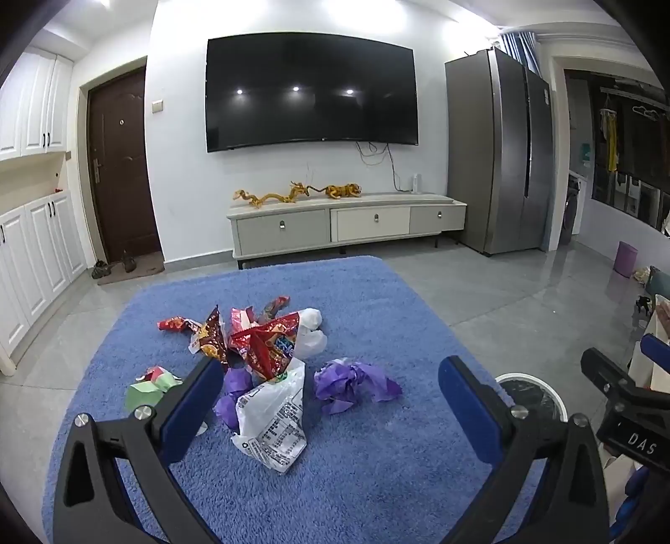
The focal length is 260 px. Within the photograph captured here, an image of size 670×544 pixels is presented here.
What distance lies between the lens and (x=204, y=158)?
1.459m

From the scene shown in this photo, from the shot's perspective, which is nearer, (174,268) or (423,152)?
(174,268)

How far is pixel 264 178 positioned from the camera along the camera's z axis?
164.9cm

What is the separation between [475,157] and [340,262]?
185.4 centimetres

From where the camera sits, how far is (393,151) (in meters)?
1.828

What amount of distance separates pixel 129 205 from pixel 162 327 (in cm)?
239.5

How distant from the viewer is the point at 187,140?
1361 millimetres

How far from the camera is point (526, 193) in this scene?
5.375ft

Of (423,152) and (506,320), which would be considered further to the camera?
(423,152)

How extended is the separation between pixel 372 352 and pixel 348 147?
1.768 m

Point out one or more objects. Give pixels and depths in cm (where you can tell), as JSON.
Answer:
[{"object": "white wad", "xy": [312, 331]}, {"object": "blue rug", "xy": [356, 460], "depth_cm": 19.3}, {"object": "white printed plastic bag", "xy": [272, 423], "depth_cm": 21.1}, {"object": "green wrapper", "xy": [147, 387], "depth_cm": 17.3}]

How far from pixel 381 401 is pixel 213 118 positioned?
70.28 inches

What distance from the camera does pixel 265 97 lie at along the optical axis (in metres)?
1.335

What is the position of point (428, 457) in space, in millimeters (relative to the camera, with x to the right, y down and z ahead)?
(90, 164, 188)

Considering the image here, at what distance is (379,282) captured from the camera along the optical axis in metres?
0.492

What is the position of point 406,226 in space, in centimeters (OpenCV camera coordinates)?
(55.5, -41.5, 182.7)

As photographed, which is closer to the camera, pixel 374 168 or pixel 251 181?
pixel 251 181

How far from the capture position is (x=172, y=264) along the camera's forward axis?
169.7 centimetres
